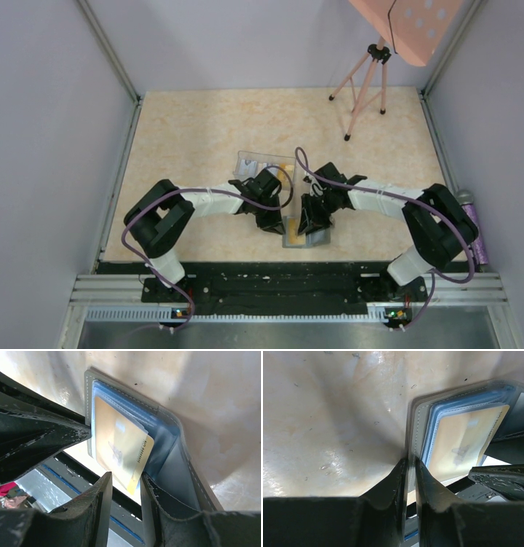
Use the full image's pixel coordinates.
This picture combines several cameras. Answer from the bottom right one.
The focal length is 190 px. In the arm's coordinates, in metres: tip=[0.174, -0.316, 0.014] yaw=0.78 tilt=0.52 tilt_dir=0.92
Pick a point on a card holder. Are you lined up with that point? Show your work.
Card holder: pixel (418, 431)
Going straight down, the gripper lands at: (409, 463)
Offset right in the image ≈ 0.008 m
Offset up in the image ≈ 0.032 m
Image right, in the arm's axes = (cos(yaw), sin(yaw)) = (cos(0.78), sin(0.78)) = (0.711, 0.703)
Image up, in the arm's axes = (-sin(yaw), cos(yaw)) = (-0.703, 0.711)
Move = offset right * image right + offset up * image up = 0.008 * (0.711, 0.703) + 0.032 * (-0.703, 0.711) = (-0.017, 0.028) m
New position = tip + move = (0.174, -0.316) + (-0.017, 0.028) = (0.157, -0.288) m
Distance to move = sqrt((-0.017)^2 + 0.028^2) = 0.033 m
Lined up (within 0.02 m)? 0.033 >= 0.02, so no
